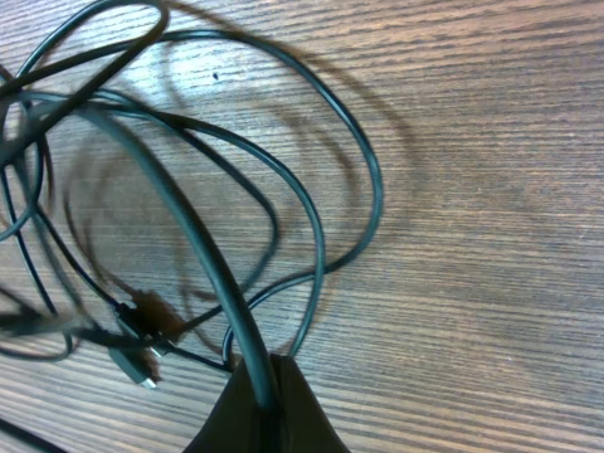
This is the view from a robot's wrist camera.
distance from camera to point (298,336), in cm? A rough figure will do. It's 18 centimeters away.
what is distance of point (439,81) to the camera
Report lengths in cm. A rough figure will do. I'd say 14 centimeters.
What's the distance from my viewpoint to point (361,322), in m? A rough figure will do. 0.17 meters, roughly.
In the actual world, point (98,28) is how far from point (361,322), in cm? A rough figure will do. 17 centimeters
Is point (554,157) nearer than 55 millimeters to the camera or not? No.
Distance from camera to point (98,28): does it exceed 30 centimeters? No.
